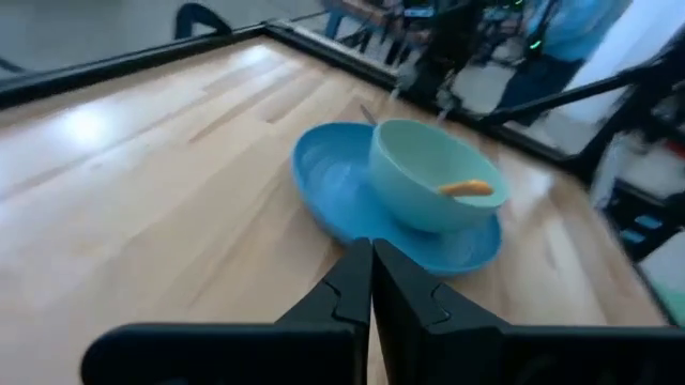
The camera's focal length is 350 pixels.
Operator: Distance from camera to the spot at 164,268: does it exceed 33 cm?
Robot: no
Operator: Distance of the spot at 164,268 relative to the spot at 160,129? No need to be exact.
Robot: roughly 19 cm
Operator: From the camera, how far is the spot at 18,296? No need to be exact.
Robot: roughly 20 cm
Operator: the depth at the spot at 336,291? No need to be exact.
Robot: roughly 7 cm
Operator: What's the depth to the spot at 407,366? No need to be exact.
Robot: roughly 7 cm
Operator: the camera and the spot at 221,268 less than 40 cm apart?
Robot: yes
